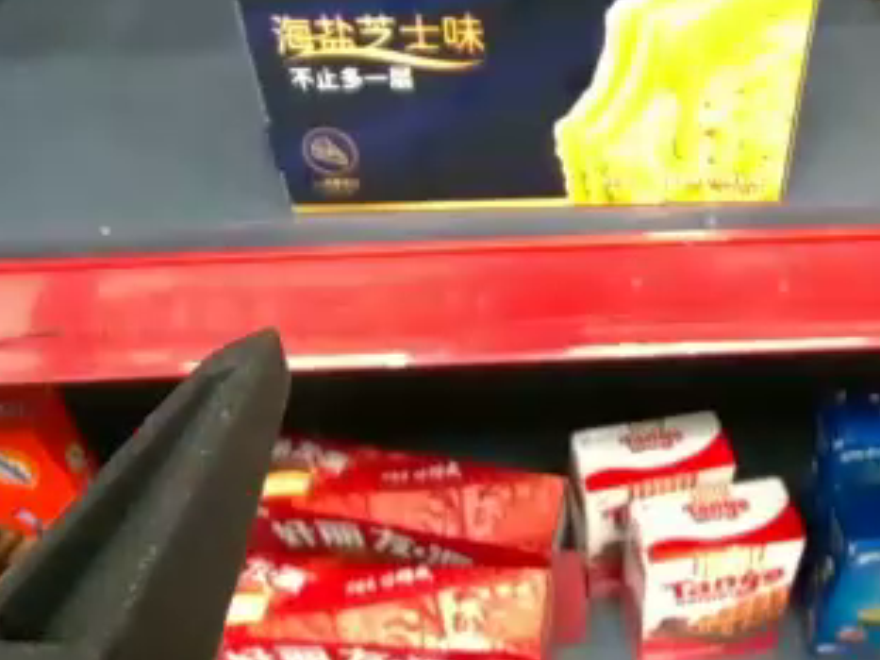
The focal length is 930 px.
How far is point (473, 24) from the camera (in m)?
0.26
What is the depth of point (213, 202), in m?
0.31
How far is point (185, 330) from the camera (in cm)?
30.7
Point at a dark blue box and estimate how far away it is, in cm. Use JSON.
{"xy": [516, 41], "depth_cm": 26.9}
